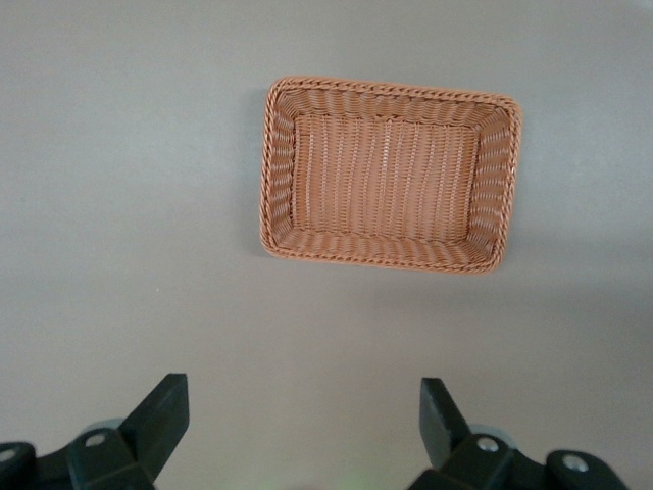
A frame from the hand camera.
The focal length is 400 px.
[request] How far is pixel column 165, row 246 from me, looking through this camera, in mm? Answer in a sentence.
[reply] The depth of pixel column 165, row 246 is 620 mm.
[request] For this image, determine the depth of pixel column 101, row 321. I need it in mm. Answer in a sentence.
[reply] The depth of pixel column 101, row 321 is 640 mm.
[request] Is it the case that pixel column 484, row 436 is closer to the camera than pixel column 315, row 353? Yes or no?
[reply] Yes
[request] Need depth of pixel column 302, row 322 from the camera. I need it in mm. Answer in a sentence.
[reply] Looking through the camera, pixel column 302, row 322 is about 638 mm away.
